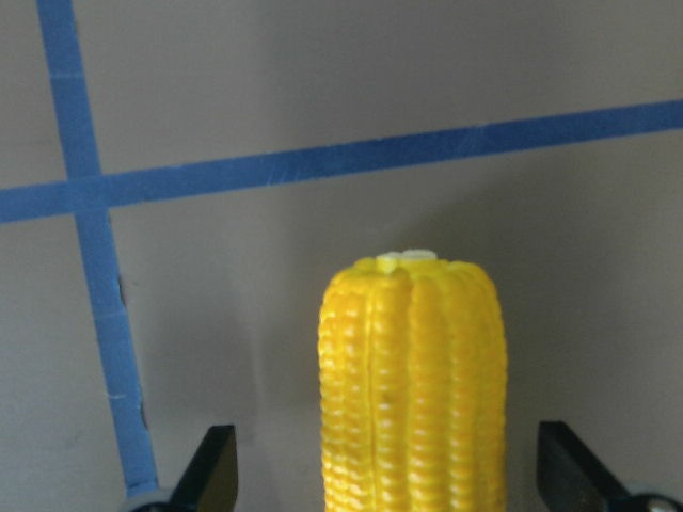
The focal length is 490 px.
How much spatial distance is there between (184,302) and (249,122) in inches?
2.33

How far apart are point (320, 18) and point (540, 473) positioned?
14.6 cm

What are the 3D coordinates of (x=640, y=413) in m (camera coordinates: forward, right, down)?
(0.173, 0.104, 0.056)

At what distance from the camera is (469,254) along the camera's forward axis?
0.161 metres

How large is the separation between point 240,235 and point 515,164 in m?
0.091

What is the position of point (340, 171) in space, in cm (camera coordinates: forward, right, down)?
(15.5, -0.2, -2.6)

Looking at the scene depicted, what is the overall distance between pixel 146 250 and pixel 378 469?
0.093 m

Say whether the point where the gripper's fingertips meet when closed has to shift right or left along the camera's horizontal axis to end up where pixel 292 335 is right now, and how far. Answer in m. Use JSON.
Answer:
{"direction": "left", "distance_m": 0.029}

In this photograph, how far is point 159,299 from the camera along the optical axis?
0.152 m

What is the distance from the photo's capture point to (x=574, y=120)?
0.161 meters

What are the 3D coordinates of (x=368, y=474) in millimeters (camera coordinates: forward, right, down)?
(122, 6, 54)

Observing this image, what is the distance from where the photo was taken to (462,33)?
0.155 meters

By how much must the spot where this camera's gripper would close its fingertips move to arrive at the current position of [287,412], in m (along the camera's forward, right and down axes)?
(-0.001, -0.031, -0.008)

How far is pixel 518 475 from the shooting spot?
0.111 m

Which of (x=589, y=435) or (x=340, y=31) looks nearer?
(x=340, y=31)

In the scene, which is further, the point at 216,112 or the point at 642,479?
the point at 642,479

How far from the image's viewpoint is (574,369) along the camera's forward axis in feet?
0.555

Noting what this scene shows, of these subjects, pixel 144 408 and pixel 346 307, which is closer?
pixel 346 307

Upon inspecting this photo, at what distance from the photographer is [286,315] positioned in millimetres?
157

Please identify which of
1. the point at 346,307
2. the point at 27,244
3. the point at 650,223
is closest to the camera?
the point at 346,307

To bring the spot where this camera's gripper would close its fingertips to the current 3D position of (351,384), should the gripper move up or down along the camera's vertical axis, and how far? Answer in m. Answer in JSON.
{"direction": "up", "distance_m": 0.027}

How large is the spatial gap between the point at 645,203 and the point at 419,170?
7.9cm

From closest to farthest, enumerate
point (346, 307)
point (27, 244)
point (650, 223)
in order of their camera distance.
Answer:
point (346, 307)
point (27, 244)
point (650, 223)

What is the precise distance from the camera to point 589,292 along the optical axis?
167 mm

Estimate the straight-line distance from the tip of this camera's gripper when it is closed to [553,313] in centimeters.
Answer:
7.0

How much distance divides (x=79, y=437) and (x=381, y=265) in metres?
0.110

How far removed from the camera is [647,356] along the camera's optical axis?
0.172 meters
